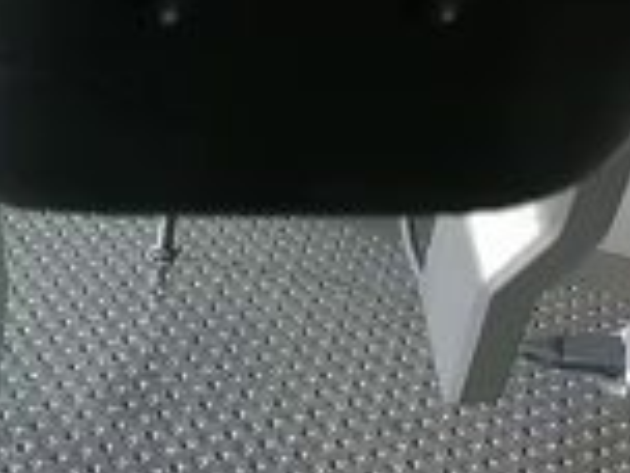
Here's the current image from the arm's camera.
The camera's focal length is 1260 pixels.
Question: Find the distance between the point at <350, 325> and the camera. Measure in cm. Roughly is fine. Just the number.
Answer: 81

Question: How far would I have to move to get from the point at <375, 251> to the point at <354, 321> in a straight line (cm)? Roughly is fine. Just the number.
Answer: 10

Question: How far does the camera sit from the point at <64, 363> (cm)? Roughly is fine. Just the number.
Answer: 72

Question: Q: distance between the point at <288, 454> and the point at <64, 363> (cm)? Roughly is fine. Just the number.
Answer: 14

Question: For this image, determine the depth of the point at <354, 321>. Measure in cm. Roughly is fine. Just the number.
Answer: 82

